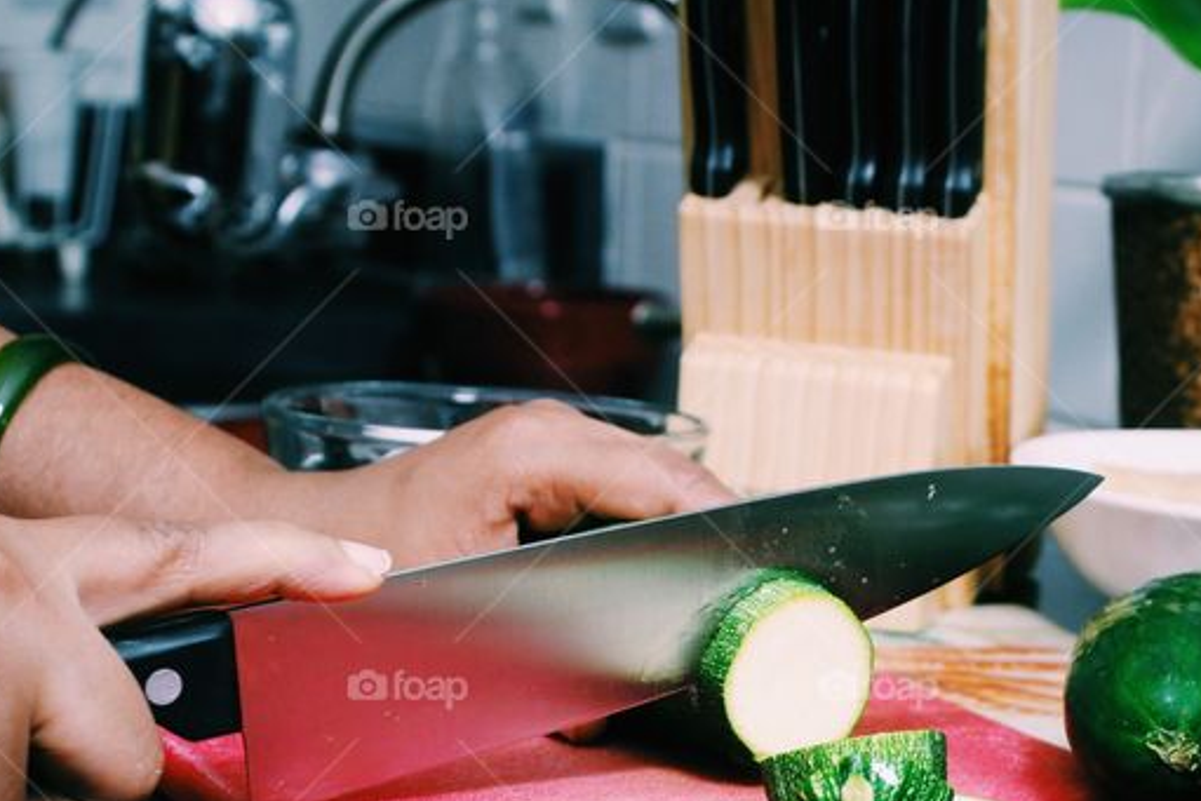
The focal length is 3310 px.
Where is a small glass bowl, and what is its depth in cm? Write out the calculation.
Location: (426, 416)
Opposite edges: (271, 421), (703, 421)
Size in the image = 703 - 271 = 432 px
Real size ≈ 13.8 cm
Depth = focal length × real size / size in the image = 3310 × 13.8 / 432 = 105.7 cm
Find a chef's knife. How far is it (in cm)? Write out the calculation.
Location: (551, 628)
Opposite edges: (170, 727), (1094, 480)
Size in the image = √((1094 - 170)² + (727 - 480)²) = 956 px
Real size ≈ 23.7 cm
Depth = focal length × real size / size in the image = 3310 × 23.7 / 956 = 82.1 cm
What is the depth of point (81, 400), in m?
0.960
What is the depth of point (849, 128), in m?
1.061
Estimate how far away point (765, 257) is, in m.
1.076
